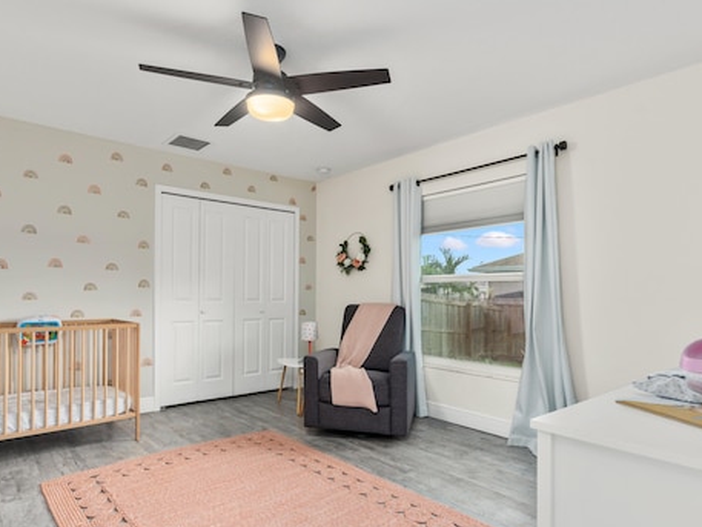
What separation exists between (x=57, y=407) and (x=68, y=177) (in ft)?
6.11

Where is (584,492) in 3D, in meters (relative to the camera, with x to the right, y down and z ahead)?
(0.52, 0.52, 1.02)

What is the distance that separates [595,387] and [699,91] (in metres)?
1.86

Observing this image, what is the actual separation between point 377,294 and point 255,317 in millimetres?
1349

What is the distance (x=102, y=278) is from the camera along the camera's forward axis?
380cm

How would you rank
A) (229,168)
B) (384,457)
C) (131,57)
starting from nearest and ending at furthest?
(131,57)
(384,457)
(229,168)

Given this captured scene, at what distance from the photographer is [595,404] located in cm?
128

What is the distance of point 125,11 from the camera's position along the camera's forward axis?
2.12 m

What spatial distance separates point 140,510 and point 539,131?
3.47m

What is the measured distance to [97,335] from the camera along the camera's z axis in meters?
3.44

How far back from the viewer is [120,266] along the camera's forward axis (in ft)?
12.8

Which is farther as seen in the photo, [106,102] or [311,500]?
[106,102]

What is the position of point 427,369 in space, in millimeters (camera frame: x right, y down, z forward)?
(675, 947, 4018)

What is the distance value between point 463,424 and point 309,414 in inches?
50.3

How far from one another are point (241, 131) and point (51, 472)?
2.72m

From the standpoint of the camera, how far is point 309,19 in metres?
2.18

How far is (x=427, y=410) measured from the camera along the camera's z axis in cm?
394

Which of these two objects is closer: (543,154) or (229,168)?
(543,154)

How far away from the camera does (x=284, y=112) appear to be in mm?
2397

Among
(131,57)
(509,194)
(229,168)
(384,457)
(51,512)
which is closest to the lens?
(51,512)

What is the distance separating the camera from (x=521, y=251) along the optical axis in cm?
352

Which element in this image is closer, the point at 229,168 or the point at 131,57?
the point at 131,57

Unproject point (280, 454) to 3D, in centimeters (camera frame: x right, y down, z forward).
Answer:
(-48, 129, 299)
